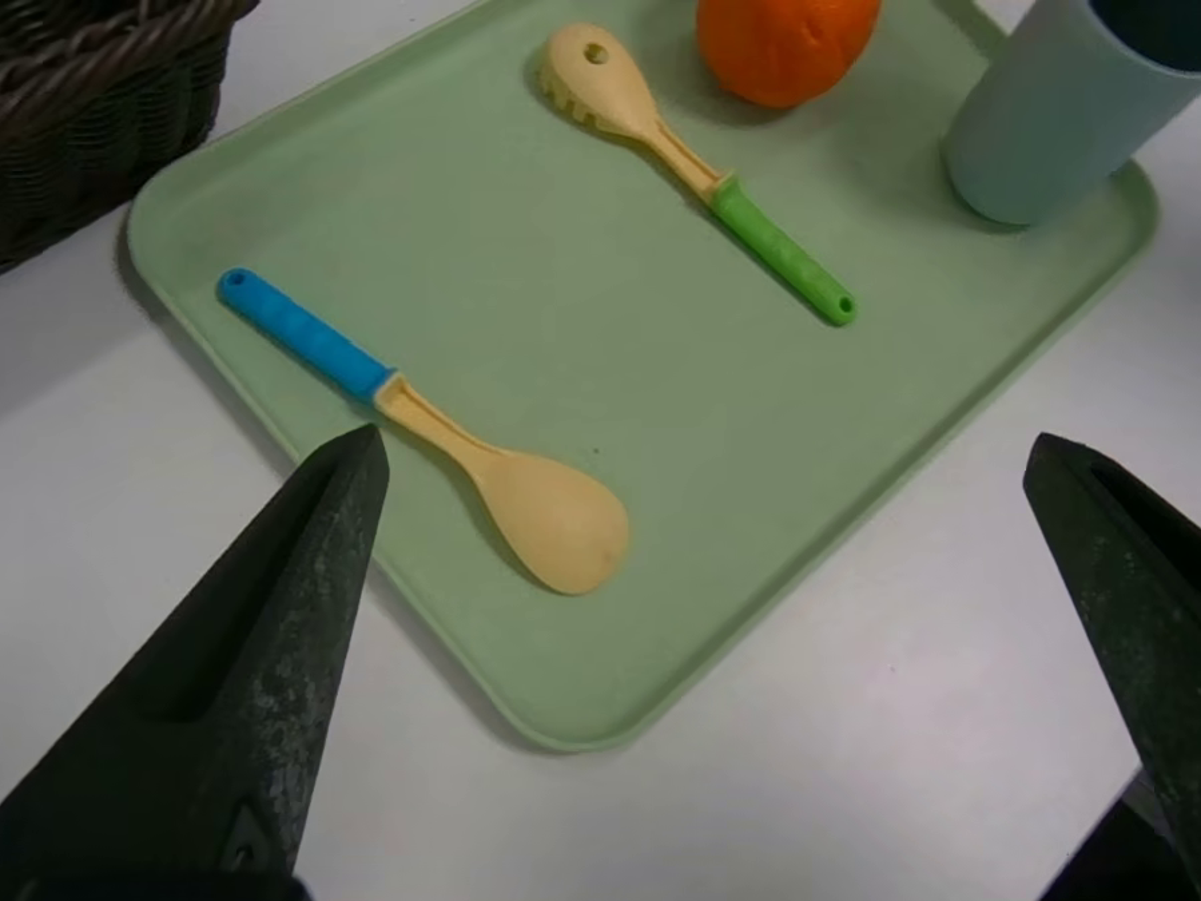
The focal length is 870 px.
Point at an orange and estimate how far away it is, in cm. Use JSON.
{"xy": [780, 44], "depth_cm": 33.7}
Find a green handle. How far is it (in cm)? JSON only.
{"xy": [751, 225], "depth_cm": 35.6}
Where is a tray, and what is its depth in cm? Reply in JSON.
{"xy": [484, 238], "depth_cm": 34.4}
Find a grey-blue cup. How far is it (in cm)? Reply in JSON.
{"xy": [1106, 62], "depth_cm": 29.6}
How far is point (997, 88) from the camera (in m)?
0.344
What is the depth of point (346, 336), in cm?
31.4
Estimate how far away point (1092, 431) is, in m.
0.368
